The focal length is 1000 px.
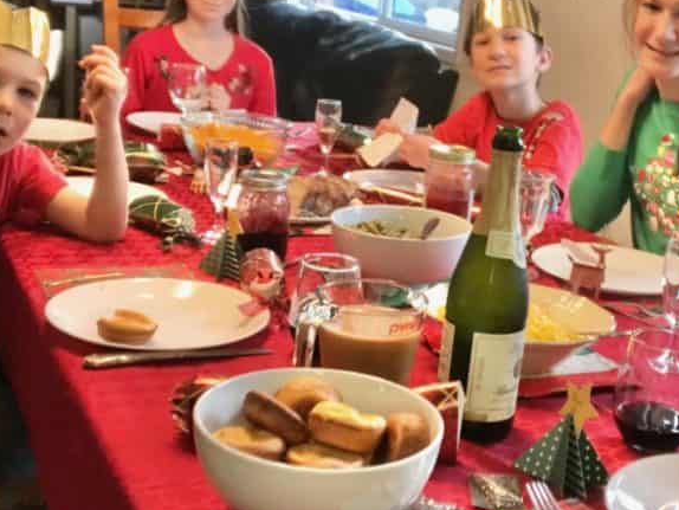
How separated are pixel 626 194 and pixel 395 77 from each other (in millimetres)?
1589

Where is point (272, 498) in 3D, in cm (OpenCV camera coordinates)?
(-5, 20, 81)

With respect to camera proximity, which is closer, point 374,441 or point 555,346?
point 374,441

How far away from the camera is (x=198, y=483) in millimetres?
955

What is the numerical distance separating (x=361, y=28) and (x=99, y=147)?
2.73m

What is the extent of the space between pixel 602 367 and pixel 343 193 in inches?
32.8

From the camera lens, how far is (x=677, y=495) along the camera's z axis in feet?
3.20

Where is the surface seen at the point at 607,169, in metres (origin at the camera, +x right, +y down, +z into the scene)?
(0.66, -0.21, 2.43)

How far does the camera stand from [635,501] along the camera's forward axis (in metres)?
0.95

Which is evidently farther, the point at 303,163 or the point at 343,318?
the point at 303,163

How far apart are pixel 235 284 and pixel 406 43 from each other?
263 centimetres

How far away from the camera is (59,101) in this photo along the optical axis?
6.37 meters

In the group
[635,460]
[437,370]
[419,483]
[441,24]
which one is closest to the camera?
[419,483]

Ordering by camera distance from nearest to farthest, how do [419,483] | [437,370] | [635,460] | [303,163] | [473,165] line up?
1. [419,483]
2. [635,460]
3. [437,370]
4. [473,165]
5. [303,163]

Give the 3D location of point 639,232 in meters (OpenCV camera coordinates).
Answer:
(0.74, -0.06, 2.42)

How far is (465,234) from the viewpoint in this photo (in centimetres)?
154

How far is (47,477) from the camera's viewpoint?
130 cm

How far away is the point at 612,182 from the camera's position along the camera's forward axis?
2438mm

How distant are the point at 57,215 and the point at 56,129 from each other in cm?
80

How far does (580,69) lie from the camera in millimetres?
3533

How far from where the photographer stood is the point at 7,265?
1662 millimetres

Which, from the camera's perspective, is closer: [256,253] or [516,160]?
[516,160]

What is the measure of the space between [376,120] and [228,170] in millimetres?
2209
